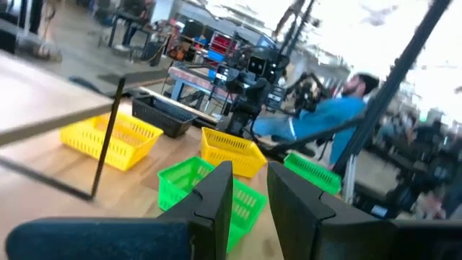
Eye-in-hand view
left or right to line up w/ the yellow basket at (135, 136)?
Left.
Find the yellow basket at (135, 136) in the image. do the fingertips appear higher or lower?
In the image, the fingertips appear lower than the yellow basket at (135, 136).
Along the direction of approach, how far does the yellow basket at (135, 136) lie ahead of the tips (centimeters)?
I'd say 36.0 cm.
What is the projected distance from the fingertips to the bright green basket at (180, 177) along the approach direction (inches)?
The bright green basket at (180, 177): 10.0 in.
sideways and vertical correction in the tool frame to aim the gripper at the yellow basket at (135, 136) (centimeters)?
It's 21.6 cm left and 12.0 cm down.
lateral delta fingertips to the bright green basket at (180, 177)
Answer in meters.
Just about 0.100 m left.
